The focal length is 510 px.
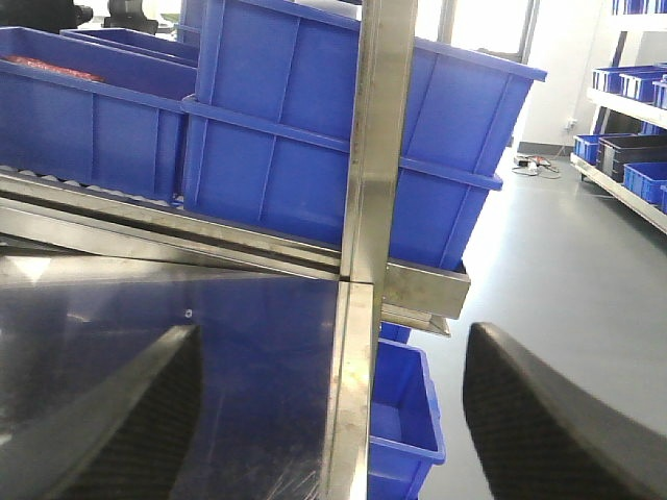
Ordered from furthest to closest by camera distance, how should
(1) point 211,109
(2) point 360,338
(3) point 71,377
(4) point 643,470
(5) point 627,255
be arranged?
(5) point 627,255
(1) point 211,109
(2) point 360,338
(3) point 71,377
(4) point 643,470

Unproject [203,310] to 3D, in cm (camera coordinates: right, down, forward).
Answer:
(-15.7, 9.5, 63.2)

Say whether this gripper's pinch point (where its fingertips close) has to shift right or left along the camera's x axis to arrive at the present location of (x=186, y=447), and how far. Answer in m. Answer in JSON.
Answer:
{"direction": "left", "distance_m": 0.030}

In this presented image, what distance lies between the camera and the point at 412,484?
1073 millimetres

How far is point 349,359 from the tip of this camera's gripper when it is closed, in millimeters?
457

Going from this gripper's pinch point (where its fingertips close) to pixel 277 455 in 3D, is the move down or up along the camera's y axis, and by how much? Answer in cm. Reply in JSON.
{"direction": "down", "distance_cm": 15.7}

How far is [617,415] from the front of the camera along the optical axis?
8.1 cm

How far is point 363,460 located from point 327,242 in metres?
0.428

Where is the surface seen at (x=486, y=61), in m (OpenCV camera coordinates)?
(0.208, -0.232, 0.700)

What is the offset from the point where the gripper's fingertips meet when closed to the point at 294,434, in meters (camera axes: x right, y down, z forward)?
(-0.033, 0.148, 0.337)

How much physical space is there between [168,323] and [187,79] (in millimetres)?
659

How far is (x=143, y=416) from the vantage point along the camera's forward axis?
8.3 cm

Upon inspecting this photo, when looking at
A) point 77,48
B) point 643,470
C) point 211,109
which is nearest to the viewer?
point 643,470

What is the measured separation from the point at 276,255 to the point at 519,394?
0.705 m

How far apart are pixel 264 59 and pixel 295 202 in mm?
213

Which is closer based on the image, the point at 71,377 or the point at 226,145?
the point at 71,377

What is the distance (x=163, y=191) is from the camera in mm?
856

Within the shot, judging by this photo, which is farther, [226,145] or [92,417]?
[226,145]

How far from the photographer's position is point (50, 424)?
3.07 inches

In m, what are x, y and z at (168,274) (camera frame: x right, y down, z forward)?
(-0.224, 0.056, 0.709)

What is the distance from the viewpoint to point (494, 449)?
0.100m

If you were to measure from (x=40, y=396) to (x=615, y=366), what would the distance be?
2147 mm

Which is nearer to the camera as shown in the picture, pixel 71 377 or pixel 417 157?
pixel 71 377

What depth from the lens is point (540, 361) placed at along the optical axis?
98 millimetres

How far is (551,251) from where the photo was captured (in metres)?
3.088

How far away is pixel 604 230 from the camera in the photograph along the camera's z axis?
3443mm

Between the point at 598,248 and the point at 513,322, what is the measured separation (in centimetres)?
122.2
